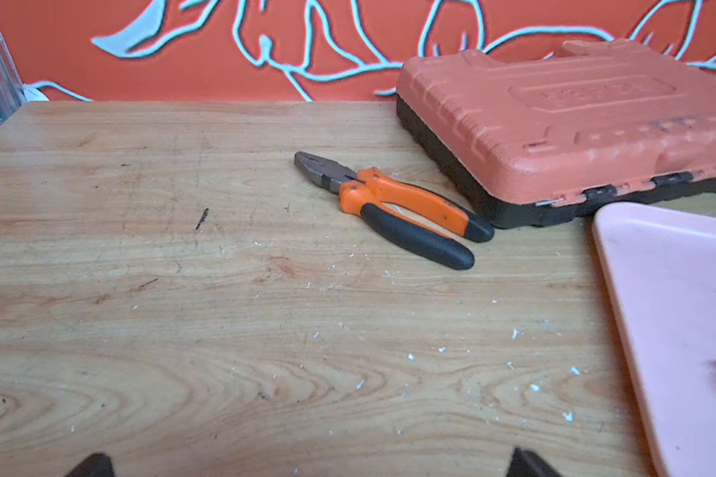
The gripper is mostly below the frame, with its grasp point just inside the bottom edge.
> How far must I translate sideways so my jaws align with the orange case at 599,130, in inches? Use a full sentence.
To line the gripper up with the orange case at 599,130, it needs to move 8.1 inches right.
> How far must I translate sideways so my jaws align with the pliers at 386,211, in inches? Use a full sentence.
To line the gripper up with the pliers at 386,211, it needs to move 2.2 inches right.
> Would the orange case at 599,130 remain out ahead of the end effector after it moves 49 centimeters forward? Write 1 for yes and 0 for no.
0
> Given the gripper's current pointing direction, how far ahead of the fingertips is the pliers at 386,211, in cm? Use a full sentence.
To be level with the pliers at 386,211, the gripper must still advance 20.4 centimeters.
